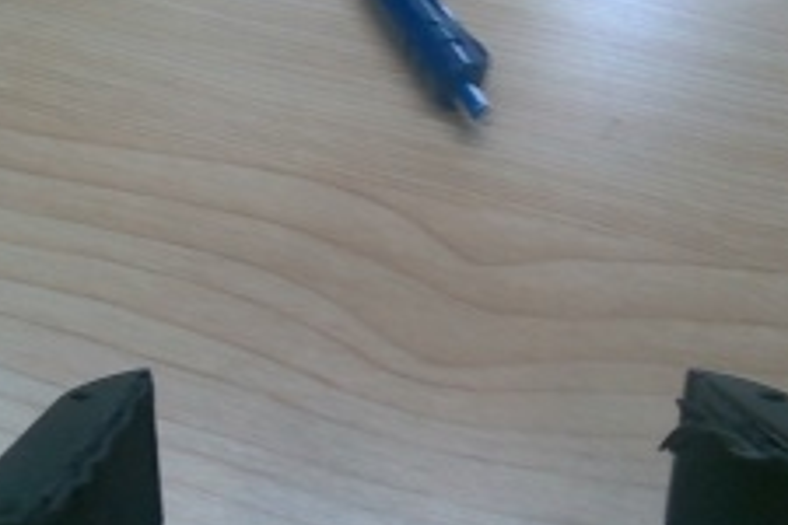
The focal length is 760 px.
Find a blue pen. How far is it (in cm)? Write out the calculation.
Location: (450, 57)
Edge pixels: (404, 45), (451, 14)
Apparent span = √((451 - 404)² + (45 - 14)²) = 56 px
True span ≈ 1.2 cm
Distance = focal length · true span / apparent span = 760 · 1.2 / 56 = 16.3 cm
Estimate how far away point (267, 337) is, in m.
0.138
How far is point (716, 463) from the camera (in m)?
0.085
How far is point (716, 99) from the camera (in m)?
0.175
